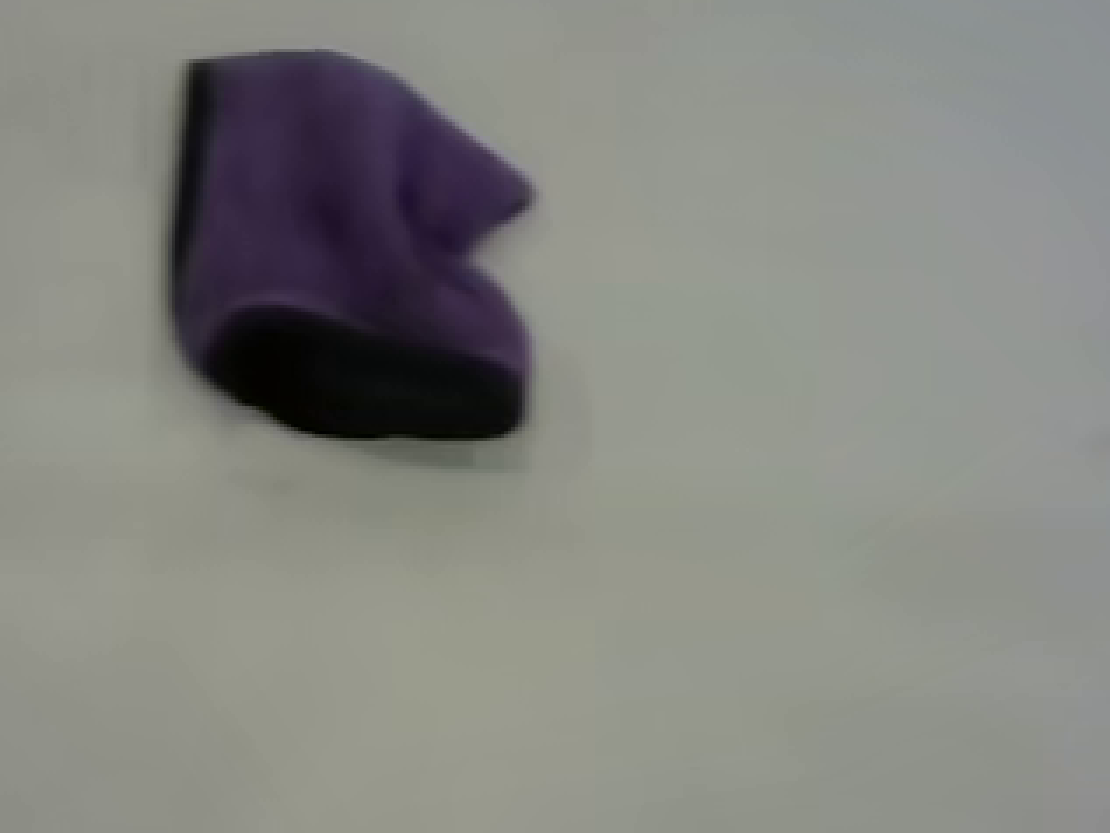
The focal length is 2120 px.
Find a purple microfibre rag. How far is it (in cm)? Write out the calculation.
Position in the image: (327, 299)
Endpoints: (173, 242), (474, 248)
Apparent span = √((474 - 173)² + (248 - 242)²) = 301 px
Actual span ≈ 8.3 cm
Distance = focal length · actual span / apparent span = 2120 · 8.3 / 301 = 58.5 cm
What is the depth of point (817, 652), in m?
0.529
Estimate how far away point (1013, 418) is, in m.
0.564
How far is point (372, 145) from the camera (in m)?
0.593
